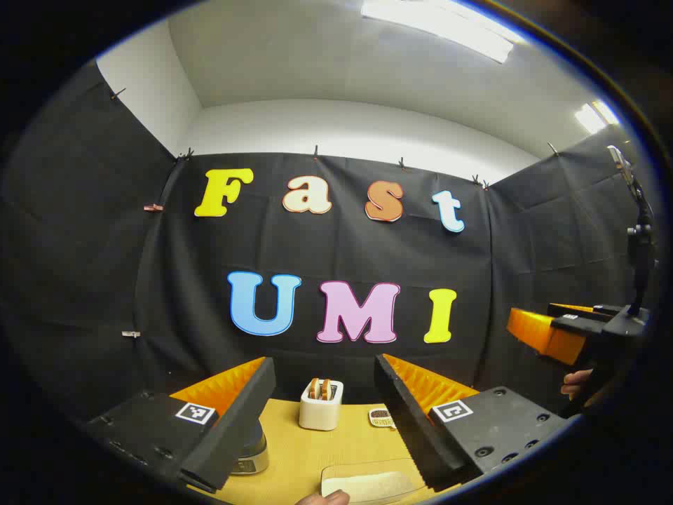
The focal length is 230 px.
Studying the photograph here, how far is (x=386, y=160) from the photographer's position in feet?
4.051

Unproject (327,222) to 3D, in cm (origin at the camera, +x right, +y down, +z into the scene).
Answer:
(-4.0, -16.0, 104.6)

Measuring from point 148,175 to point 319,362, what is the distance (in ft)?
4.631

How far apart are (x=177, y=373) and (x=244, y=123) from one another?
2.214 m

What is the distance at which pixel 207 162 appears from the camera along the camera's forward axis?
3.627 feet

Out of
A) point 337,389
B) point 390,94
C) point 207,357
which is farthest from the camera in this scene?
point 390,94

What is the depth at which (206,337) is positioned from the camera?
848mm

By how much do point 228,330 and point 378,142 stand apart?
1768 millimetres

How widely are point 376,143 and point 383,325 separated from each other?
149.5 cm

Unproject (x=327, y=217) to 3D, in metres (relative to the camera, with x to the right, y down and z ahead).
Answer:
(-0.041, -0.192, 1.054)

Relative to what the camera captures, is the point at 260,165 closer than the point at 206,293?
No

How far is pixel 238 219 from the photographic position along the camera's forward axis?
102.0cm

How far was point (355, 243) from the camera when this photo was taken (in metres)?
1.019

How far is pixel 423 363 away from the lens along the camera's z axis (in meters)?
0.876

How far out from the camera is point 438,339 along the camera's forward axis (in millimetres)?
903

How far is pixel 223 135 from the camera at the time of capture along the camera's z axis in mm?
1569

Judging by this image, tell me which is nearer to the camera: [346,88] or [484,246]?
[484,246]

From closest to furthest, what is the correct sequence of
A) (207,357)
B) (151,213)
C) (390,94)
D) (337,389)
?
(337,389)
(207,357)
(151,213)
(390,94)

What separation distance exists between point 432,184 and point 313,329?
1.014m

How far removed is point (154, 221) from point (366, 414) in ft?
4.888

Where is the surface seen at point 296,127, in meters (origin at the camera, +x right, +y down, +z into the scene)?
(-0.324, -1.209, 1.606)

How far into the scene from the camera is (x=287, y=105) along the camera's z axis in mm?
1678

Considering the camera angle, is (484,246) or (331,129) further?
(331,129)
